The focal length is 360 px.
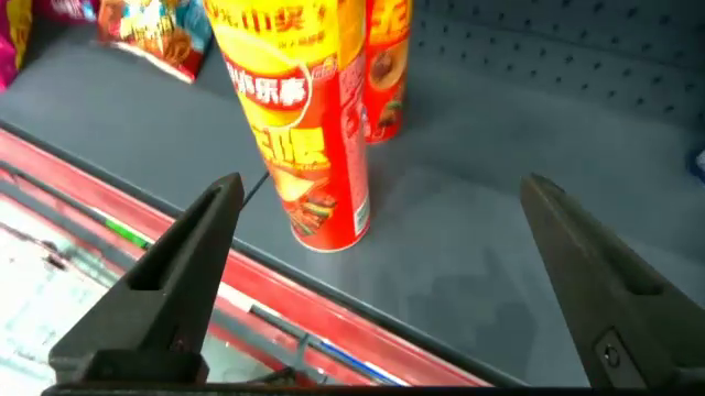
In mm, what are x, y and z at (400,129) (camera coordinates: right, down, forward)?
(48, -67, 347)

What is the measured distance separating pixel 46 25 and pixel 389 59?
526 mm

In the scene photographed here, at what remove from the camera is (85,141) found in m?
0.371

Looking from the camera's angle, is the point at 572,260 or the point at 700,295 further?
the point at 700,295

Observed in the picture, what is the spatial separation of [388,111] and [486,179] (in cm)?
10.4

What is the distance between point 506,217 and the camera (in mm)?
293

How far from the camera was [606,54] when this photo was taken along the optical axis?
1.074ft

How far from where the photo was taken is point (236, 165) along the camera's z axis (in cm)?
34.5

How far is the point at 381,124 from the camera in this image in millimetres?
323

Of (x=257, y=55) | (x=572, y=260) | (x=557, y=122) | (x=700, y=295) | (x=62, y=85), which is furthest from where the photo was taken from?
(x=62, y=85)

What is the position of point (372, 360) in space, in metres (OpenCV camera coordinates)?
(0.016, 0.119, 0.264)

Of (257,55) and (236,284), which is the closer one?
(257,55)

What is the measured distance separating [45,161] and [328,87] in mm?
374

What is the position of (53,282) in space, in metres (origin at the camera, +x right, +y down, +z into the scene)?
(-1.066, 0.299, 1.282)

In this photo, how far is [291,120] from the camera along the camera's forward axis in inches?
6.30

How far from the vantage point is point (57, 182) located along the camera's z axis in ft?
1.204

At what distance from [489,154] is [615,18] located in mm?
155

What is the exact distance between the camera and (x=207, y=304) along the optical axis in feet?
0.311

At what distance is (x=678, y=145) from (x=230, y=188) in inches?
15.95

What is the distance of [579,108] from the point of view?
14.07 inches

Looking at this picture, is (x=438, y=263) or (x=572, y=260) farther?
(x=438, y=263)

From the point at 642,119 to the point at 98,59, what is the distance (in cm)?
61.9

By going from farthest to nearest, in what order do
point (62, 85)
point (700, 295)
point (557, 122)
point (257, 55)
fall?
point (62, 85) > point (557, 122) > point (700, 295) > point (257, 55)
